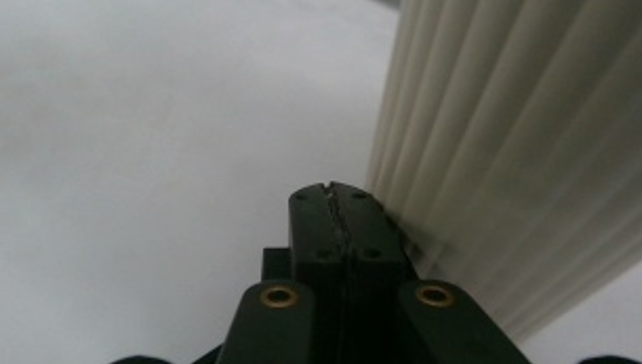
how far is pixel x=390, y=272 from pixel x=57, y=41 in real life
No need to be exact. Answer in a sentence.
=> It's about 0.19 m.
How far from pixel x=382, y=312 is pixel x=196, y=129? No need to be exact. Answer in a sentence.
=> They're about 0.11 m apart.
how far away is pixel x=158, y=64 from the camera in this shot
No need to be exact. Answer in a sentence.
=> I'd estimate 0.19 m.
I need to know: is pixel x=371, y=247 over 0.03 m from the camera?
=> yes
